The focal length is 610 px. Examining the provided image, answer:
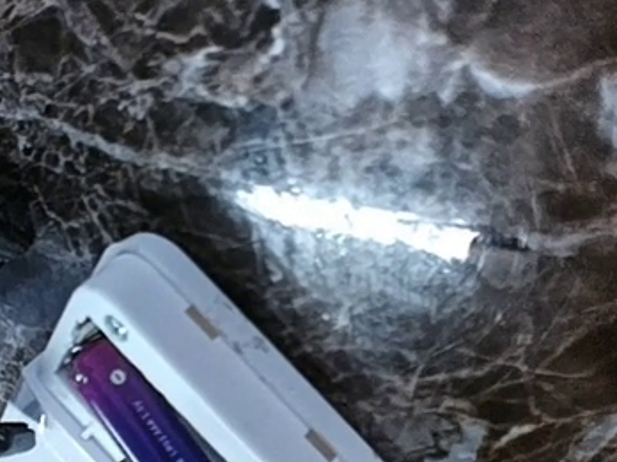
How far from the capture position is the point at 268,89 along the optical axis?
2.47 inches

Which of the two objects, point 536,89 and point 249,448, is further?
point 249,448

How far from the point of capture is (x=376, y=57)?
55 mm

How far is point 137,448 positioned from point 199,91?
5.1 centimetres

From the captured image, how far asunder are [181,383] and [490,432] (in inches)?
1.49

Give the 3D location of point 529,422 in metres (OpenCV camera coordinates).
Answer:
(0.026, 0.021, 0.064)

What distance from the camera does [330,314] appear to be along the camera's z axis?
0.07 metres

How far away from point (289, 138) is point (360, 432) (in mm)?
41

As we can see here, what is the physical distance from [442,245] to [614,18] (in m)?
0.03

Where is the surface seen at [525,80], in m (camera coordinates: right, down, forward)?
(0.019, -0.013, 0.049)

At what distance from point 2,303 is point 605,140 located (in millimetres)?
119

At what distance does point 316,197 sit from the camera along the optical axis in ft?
0.22

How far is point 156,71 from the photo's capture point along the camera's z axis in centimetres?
6.9

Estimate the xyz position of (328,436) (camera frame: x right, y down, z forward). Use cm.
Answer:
(0.3, 2.6, 7.5)

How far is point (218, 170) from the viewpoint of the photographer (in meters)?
0.07

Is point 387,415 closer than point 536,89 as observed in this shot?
No

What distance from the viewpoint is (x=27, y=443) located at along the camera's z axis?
0.09 metres

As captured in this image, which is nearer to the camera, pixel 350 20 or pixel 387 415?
pixel 350 20

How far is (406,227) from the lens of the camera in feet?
0.20

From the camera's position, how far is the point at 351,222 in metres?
0.07
